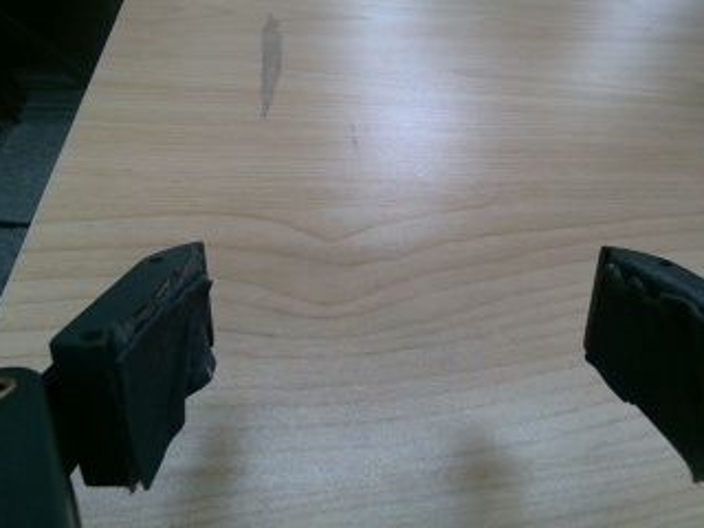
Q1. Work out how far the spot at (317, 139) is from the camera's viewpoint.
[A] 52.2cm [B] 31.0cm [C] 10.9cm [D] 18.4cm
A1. D

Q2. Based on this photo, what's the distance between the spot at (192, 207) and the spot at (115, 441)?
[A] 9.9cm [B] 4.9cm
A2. A

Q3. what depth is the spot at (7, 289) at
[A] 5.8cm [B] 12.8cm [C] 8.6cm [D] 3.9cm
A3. B

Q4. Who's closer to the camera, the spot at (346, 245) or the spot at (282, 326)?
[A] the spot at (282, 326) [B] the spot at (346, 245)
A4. A

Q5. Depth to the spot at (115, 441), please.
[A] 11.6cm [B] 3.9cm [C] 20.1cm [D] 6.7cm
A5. D

